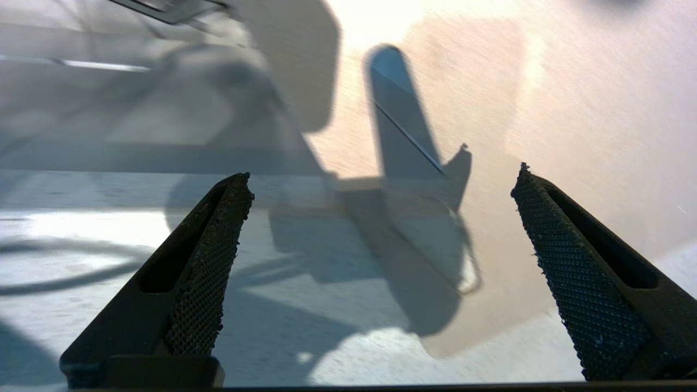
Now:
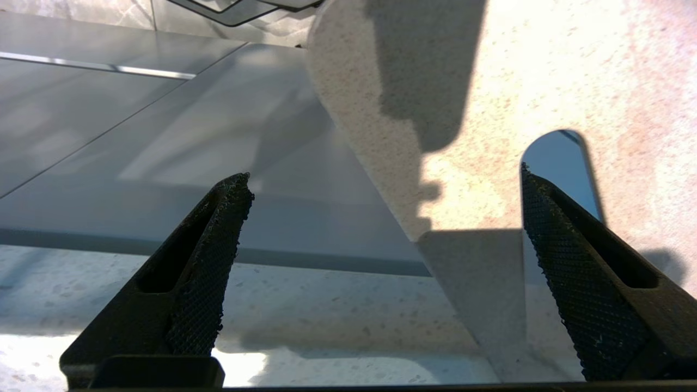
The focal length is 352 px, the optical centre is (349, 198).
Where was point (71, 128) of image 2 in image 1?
[38, 108]
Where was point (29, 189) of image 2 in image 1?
[20, 152]
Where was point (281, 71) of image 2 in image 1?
[230, 64]
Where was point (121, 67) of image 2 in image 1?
[67, 61]
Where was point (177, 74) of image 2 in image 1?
[129, 67]
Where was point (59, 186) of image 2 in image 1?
[49, 149]
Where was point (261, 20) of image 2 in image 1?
[201, 22]
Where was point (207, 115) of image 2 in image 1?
[171, 97]
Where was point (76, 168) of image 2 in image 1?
[60, 136]
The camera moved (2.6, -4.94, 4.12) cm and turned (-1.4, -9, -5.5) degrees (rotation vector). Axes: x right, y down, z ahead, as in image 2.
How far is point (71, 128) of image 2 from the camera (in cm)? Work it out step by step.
In image 1: (38, 108)
Lens distortion: small
Without the rotation = (38, 108) rotated by (1.4, 9, 5.5) degrees = (132, 85)
Parallax in x = 132 - 71 = 61 px
Pixels from centre = 132 - 349 = -217 px
Depth = (focal length * move right - pixels from centre * move ahead) / parallax = (352 * 2.6 - (-217) * 4.12) / 61 = (915.2 - (-894.04)) / 61 = 1809.24 / 61 = 29.7 cm
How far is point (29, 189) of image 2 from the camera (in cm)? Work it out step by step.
In image 1: (20, 152)
Lens distortion: small
Without the rotation = (20, 152) rotated by (1.4, 9, 5.5) degrees = (115, 124)
Parallax in x = 115 - 29 = 86 px
Pixels from centre = 115 - 349 = -234 px
Depth = (focal length * move right - pixels from centre * move ahead) / parallax = (352 * 2.6 - (-234) * 4.12) / 86 = (915.2 - (-964.08)) / 86 = 1879.28 / 86 = 21.9 cm
